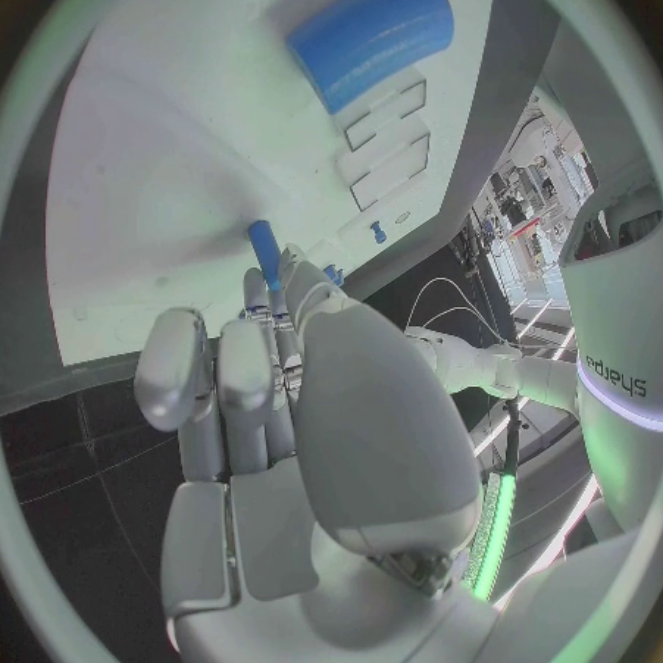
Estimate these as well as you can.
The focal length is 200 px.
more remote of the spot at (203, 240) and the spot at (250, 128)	the spot at (203, 240)
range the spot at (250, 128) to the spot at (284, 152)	0.026 m
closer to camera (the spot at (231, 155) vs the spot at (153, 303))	the spot at (231, 155)
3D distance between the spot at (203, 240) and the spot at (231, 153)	0.059 m
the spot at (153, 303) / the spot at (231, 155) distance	0.134 m
